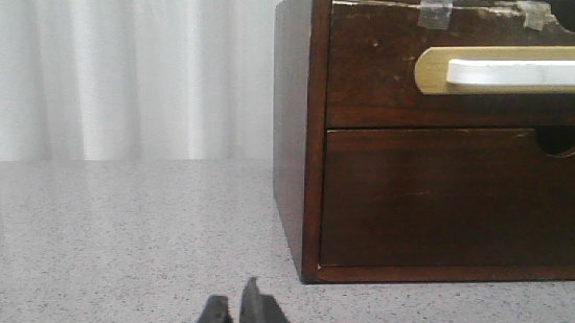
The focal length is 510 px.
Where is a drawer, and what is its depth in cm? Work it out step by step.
Position in the image: (420, 197)
Edge pixels: (448, 129), (448, 266)
Span in the image = 266 − 129 = 137 px
Real span ≈ 10.1 cm
Distance = focal length × real span / span in the image = 510 × 10.1 / 137 = 37.6 cm
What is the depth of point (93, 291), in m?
0.38
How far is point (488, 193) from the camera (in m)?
0.36
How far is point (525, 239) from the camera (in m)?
0.37
